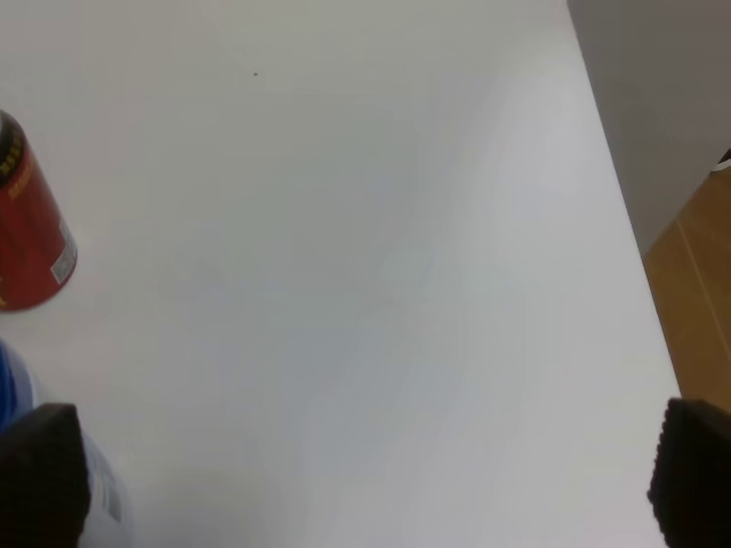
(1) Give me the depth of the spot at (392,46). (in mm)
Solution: About 534 mm
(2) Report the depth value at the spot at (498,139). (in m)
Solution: About 0.486 m
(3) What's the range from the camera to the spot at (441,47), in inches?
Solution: About 21.2 in
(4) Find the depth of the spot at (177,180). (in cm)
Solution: About 44.8 cm
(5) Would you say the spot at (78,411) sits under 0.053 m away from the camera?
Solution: No
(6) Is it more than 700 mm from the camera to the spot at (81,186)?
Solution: No
